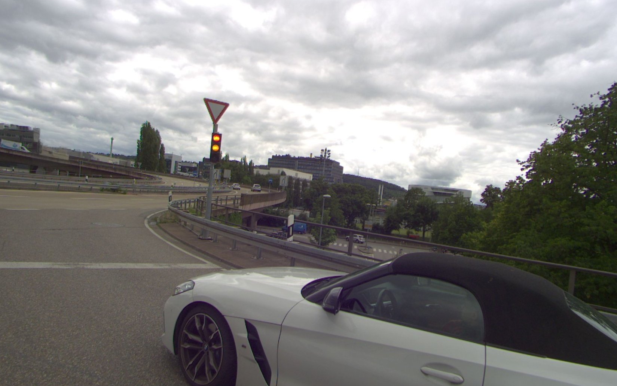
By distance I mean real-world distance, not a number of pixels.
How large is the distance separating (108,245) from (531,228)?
63.2 feet

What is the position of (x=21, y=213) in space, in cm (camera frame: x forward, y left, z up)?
(1342, 1034, -71)

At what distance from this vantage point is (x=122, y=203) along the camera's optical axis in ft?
82.8

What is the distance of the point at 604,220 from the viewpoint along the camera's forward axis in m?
12.9

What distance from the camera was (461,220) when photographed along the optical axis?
5198 centimetres

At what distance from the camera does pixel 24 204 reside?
16610mm

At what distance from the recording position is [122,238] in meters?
10.5

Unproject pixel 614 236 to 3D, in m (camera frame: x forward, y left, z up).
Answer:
(12.71, -10.68, -1.47)

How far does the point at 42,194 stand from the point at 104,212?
9.43 metres

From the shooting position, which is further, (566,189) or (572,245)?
(566,189)

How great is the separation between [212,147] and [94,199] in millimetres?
18585

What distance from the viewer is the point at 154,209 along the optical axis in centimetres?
2350

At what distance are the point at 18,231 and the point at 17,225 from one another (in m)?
1.52

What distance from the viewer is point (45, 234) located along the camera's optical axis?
9472mm

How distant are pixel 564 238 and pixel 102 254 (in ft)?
52.5

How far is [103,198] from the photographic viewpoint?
28063 mm

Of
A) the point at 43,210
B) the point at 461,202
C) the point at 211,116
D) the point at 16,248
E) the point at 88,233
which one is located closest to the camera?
the point at 16,248

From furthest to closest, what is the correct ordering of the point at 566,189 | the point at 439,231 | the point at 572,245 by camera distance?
the point at 439,231, the point at 566,189, the point at 572,245

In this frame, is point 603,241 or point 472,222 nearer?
point 603,241

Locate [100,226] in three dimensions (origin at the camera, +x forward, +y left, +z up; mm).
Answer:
(12450, 6990, -1094)

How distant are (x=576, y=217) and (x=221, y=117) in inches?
523

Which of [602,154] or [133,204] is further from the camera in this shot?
[133,204]

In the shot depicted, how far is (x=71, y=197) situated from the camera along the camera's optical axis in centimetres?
2444
